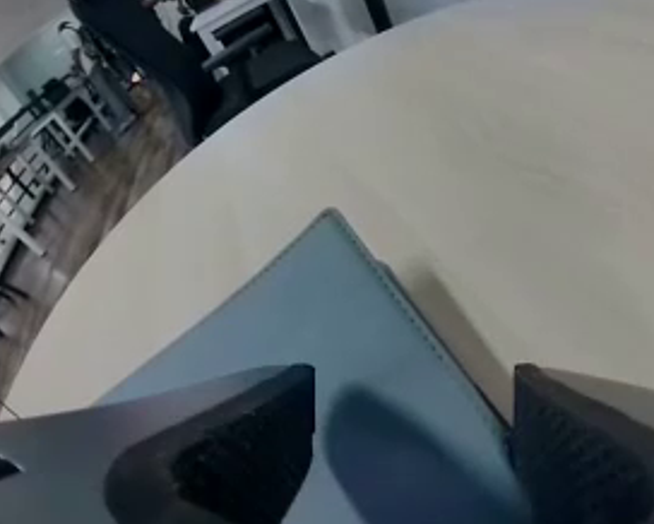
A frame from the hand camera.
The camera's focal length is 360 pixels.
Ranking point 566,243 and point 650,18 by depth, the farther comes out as point 650,18.
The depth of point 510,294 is 143 mm.
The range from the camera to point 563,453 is 65 mm.
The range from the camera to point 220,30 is 2266 mm.
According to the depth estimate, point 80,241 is 3281 mm from the camera.
